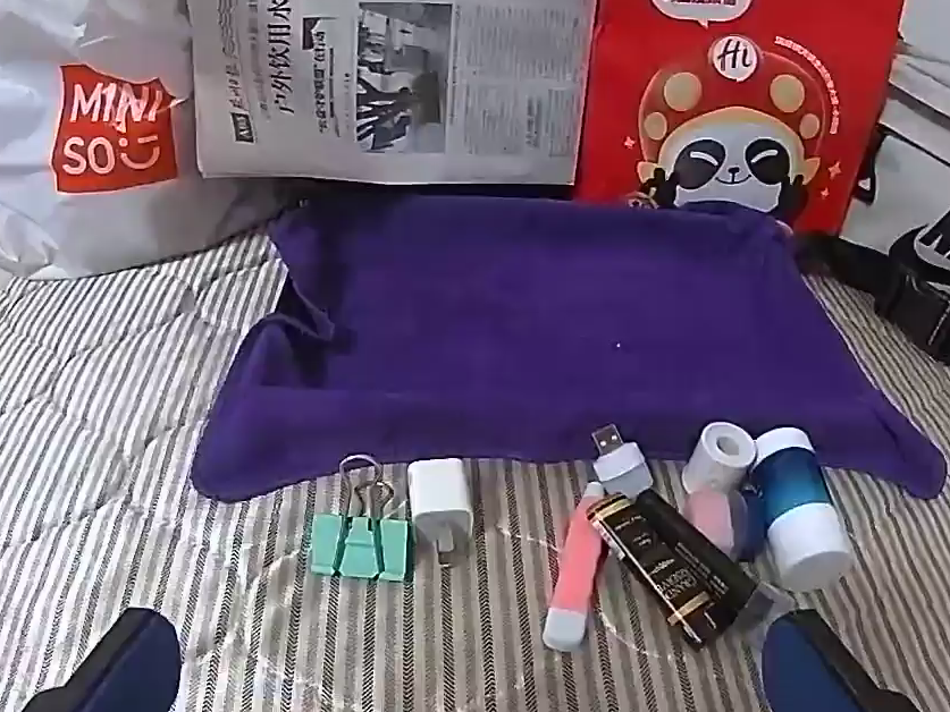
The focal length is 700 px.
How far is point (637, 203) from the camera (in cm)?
48.5
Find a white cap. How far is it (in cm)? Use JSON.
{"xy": [809, 547], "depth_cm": 27.4}
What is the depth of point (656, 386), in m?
0.384
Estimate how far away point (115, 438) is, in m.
0.342
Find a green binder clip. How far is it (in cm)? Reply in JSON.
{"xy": [355, 547], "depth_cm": 29.1}
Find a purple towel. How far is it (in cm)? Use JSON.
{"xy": [430, 327], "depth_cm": 41.3}
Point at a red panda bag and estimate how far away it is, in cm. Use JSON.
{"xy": [746, 30], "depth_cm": 39.9}
